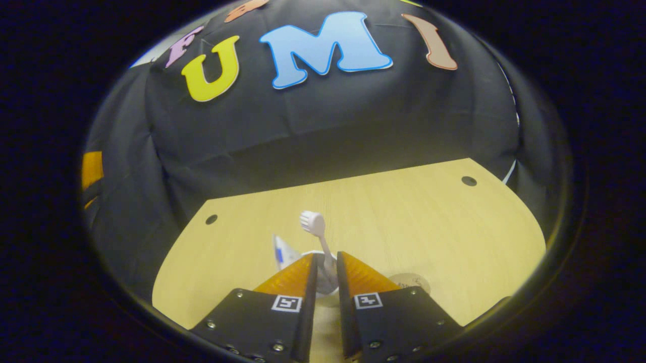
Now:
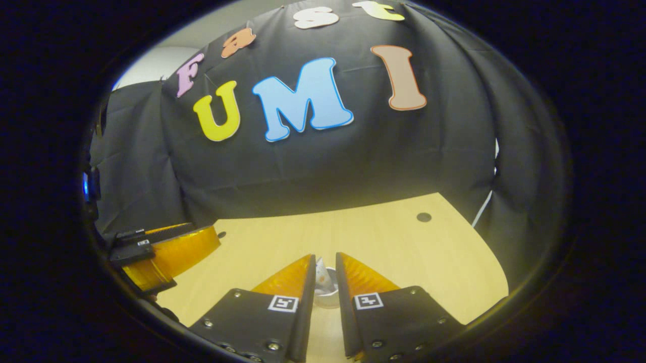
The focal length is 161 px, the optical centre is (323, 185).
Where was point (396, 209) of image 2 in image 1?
[436, 173]
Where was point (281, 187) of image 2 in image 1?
[291, 148]
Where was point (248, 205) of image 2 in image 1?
[245, 178]
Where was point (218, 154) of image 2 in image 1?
[207, 116]
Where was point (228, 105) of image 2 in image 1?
[226, 58]
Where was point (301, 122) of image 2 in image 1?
[325, 64]
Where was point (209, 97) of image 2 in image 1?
[202, 56]
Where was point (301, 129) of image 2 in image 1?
[323, 71]
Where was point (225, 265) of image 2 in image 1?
[221, 264]
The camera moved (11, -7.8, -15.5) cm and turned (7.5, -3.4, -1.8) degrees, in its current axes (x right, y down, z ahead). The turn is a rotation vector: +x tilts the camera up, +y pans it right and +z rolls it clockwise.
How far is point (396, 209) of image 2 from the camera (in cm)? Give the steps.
Match in image 1: (436, 173)
Lens distortion: too large to triangulate
Depth ≈ 56.0 cm
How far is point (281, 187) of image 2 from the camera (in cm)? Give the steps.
Match in image 1: (291, 148)
Lens distortion: too large to triangulate
Depth ≈ 65.8 cm
